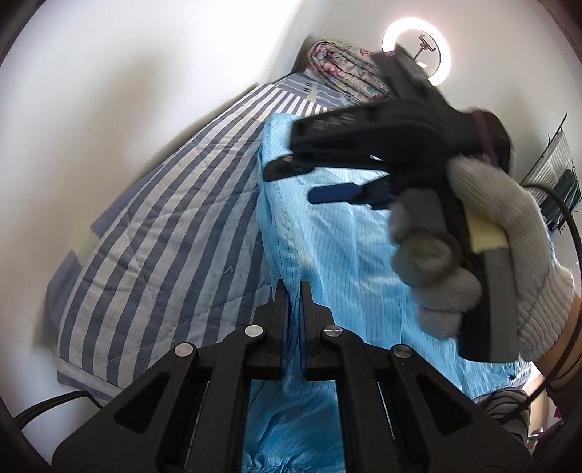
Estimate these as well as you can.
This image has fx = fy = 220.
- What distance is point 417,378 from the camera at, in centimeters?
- 5.2 centimeters
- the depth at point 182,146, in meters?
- 0.267 meters
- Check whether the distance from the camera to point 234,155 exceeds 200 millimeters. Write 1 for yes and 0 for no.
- 1
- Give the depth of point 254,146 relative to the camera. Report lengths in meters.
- 0.331 meters
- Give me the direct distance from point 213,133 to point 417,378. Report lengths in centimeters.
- 36.5 centimeters
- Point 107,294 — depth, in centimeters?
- 12.7 centimeters
